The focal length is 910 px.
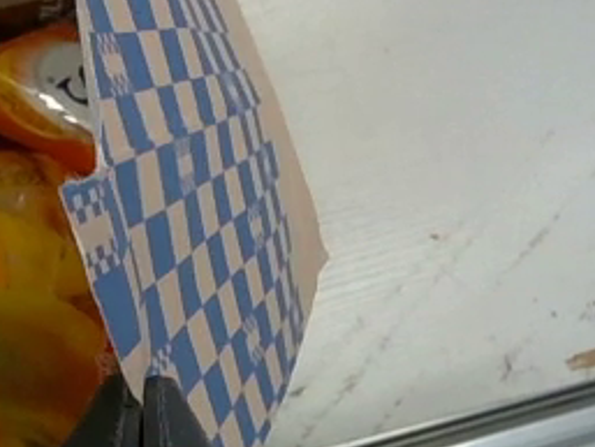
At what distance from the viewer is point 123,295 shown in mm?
133

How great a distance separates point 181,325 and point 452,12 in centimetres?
30.4

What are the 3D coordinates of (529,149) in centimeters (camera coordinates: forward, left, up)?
(43.3, -10.2, 3.2)

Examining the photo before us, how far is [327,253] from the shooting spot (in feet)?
1.395

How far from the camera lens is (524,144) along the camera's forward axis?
0.432m

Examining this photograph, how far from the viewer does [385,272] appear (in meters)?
0.430

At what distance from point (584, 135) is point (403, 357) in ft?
0.419

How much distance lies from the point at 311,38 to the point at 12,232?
20.8 cm

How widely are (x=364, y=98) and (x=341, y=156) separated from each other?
27 millimetres

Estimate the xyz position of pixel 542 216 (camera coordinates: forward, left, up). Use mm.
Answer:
(437, -109, 2)

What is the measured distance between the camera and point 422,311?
1.423ft

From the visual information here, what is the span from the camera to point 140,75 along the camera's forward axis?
150 mm

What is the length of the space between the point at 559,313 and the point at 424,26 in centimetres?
14.5

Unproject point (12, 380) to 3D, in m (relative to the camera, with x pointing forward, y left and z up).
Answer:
(0.233, 0.076, -0.042)

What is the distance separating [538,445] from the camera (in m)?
0.443

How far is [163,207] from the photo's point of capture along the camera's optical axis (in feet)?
0.495

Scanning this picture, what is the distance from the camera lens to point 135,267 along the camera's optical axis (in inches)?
5.44
